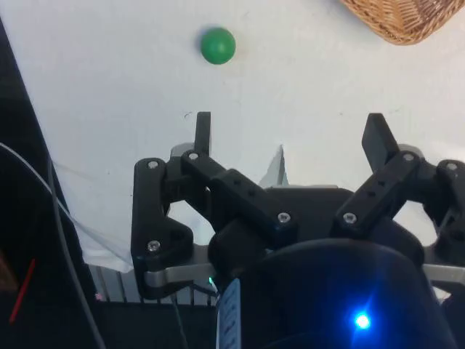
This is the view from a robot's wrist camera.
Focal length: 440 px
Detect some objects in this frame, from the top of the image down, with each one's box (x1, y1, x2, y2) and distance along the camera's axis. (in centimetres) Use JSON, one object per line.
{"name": "brown wicker basket", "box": [341, 0, 465, 45], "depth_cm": 49.2}
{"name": "green ball", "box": [201, 28, 235, 65], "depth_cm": 52.7}

